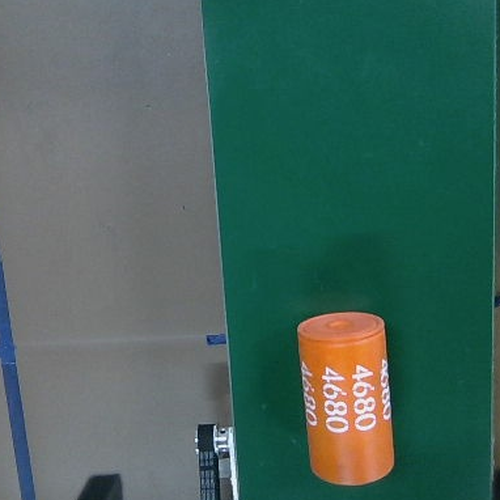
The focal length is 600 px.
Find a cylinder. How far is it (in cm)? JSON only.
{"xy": [340, 344], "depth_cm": 29.7}
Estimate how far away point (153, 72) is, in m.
0.378
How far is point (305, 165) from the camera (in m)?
0.318
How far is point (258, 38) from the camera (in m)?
0.305
